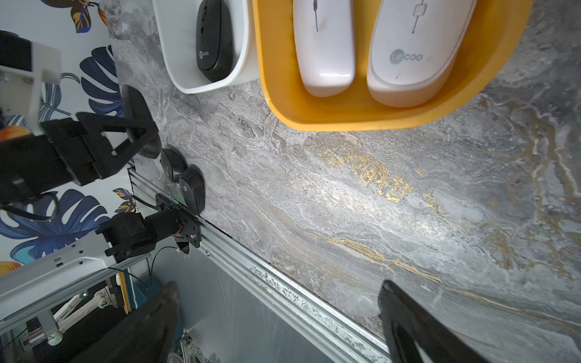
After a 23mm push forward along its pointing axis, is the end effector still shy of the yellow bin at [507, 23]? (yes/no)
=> yes
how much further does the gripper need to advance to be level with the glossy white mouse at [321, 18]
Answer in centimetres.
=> 15.0cm
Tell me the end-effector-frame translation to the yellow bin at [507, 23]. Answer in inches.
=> right: 4.1in, up: 4.2in, forward: 2.1in
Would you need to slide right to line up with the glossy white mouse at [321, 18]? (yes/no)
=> yes
